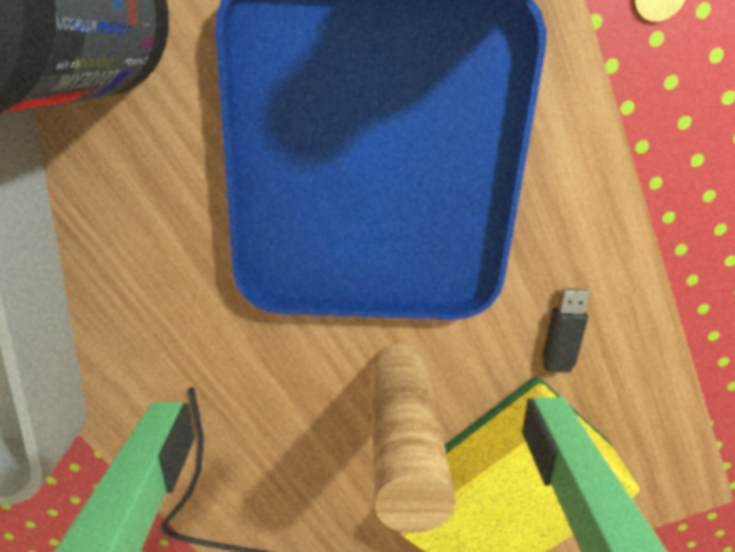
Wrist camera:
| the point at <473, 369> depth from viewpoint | 266 millimeters |
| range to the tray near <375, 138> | 214 millimeters |
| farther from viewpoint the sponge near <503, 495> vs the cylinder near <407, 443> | the sponge |
